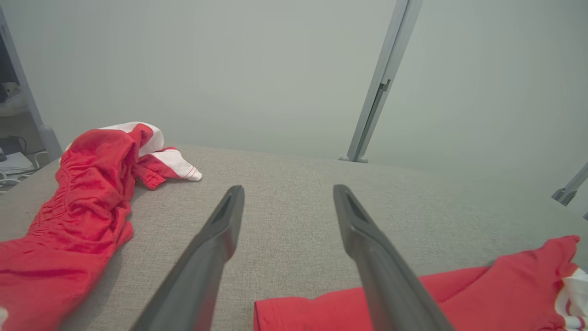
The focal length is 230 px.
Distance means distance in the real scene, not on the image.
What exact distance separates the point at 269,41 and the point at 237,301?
0.595m

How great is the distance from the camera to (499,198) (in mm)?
438

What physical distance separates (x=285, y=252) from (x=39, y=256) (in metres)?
0.203

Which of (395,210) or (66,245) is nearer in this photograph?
(66,245)

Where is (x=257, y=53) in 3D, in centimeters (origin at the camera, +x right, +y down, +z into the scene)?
(-9.6, -29.2, 61.2)

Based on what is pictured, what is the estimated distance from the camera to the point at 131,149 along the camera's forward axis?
261mm

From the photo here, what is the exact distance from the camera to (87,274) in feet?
0.538

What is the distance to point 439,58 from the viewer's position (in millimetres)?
656

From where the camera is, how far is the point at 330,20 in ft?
1.916

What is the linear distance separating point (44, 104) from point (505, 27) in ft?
4.453

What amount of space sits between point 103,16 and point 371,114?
2.554 feet

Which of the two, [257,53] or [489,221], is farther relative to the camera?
[257,53]

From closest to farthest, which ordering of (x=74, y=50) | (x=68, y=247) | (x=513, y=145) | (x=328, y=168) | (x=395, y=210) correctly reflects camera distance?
(x=68, y=247) < (x=395, y=210) < (x=328, y=168) < (x=74, y=50) < (x=513, y=145)

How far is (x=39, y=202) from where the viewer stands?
10.32 inches

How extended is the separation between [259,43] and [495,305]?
2.163 feet

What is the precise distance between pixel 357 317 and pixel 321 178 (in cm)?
22.4

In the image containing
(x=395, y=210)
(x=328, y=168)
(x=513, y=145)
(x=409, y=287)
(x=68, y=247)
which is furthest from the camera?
(x=513, y=145)

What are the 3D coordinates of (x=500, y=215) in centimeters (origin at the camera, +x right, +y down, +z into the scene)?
(35.4, 9.2, 37.7)

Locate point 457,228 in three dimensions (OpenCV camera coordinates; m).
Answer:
(0.236, 0.096, 0.322)

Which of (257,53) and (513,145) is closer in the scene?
(257,53)

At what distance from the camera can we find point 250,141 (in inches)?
29.34

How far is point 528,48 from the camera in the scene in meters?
0.644

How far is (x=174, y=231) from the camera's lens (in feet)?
0.810
